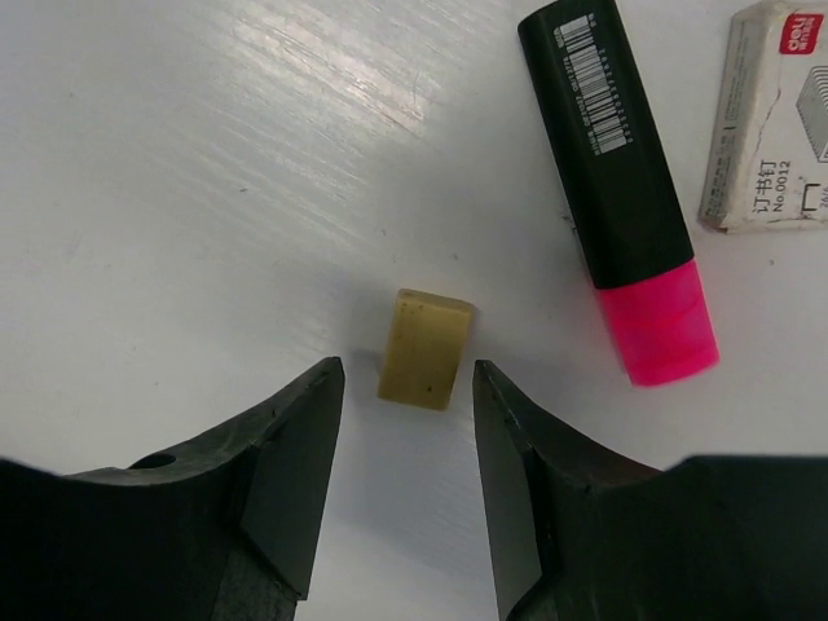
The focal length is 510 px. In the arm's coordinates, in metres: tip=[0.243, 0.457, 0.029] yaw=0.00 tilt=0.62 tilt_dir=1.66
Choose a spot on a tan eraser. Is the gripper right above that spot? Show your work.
Tan eraser: at (430, 329)
Spot straight below the gripper: (405, 371)
Offset right in the picture ≈ 0.008 m
Offset up in the picture ≈ 0.013 m
Picture right, in the arm's axes = (cos(yaw), sin(yaw)) = (cos(0.00), sin(0.00)) = (1.000, 0.000)
Picture up, in the arm's axes = (-sin(yaw), cos(yaw)) = (0.000, 1.000)
Move = offset right * picture right + offset up * picture up = 0.008 * (1.000, 0.000) + 0.013 * (0.000, 1.000) = (0.008, 0.013) m
Goal = tip + move = (0.243, 0.457) + (0.008, 0.013) = (0.251, 0.470) m
Length of the move = sqrt(0.008^2 + 0.013^2) = 0.015 m
Lined up (within 0.02 m)? 0.015 < 0.02, so yes
